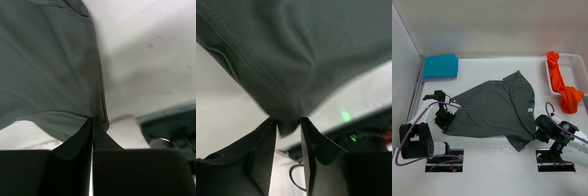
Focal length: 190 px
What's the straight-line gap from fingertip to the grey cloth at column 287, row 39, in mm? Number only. 62
